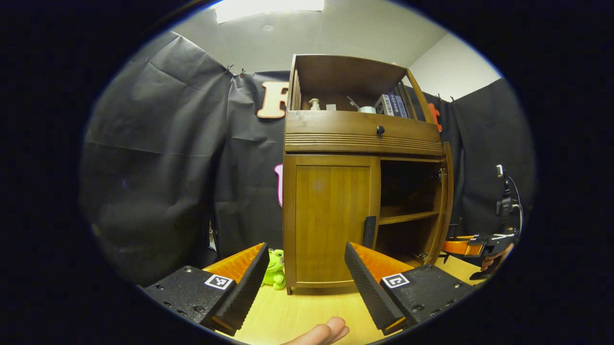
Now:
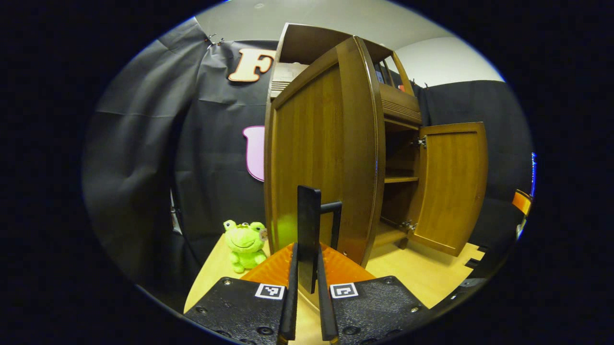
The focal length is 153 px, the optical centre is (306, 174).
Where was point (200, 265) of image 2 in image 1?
hidden
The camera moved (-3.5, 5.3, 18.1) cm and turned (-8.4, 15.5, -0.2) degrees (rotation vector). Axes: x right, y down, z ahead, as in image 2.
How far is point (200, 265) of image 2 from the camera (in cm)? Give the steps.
In image 1: hidden, so can't triangulate
Depth: about 49.6 cm
